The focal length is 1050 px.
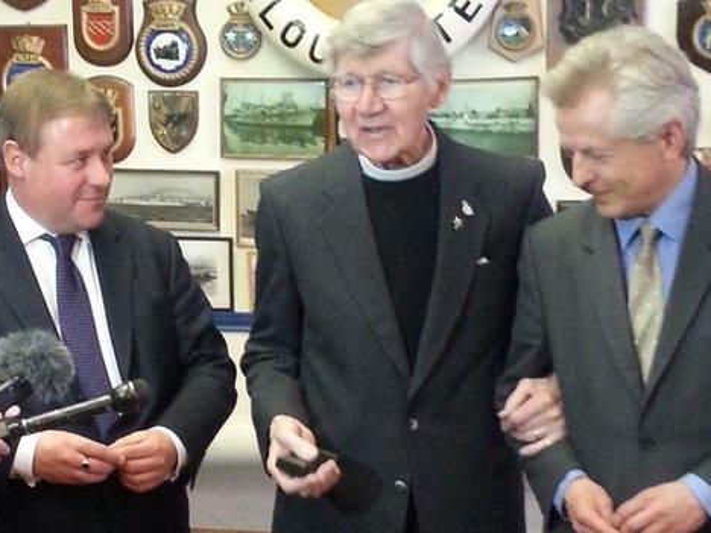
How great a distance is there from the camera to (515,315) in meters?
1.80

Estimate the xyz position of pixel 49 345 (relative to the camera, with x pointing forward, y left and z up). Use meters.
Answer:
(1.74, 0.50, -0.13)

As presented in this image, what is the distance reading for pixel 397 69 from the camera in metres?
1.75

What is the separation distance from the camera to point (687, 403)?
1555mm

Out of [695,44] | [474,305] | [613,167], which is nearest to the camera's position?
[613,167]

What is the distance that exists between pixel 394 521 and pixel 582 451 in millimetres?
380

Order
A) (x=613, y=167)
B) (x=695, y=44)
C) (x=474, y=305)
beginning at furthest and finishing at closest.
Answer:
(x=695, y=44) > (x=474, y=305) > (x=613, y=167)

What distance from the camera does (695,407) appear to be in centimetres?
155

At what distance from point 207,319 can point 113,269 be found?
0.22 m

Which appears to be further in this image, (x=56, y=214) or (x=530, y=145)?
(x=530, y=145)

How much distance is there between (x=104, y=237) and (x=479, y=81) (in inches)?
51.8

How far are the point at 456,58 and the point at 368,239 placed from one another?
1282 mm

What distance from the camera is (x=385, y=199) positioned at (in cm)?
187

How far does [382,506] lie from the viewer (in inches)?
73.4

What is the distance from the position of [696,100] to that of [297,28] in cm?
161

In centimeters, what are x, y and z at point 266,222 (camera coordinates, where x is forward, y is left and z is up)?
(193, 16, 8)

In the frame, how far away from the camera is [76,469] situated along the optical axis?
1868 millimetres

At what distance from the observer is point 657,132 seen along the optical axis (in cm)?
154

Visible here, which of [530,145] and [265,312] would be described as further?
[530,145]

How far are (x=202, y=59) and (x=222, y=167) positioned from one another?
0.33 meters

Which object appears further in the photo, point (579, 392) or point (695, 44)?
point (695, 44)

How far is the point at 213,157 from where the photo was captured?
322cm

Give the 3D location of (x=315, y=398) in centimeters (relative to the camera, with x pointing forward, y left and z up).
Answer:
(193, 7, -24)
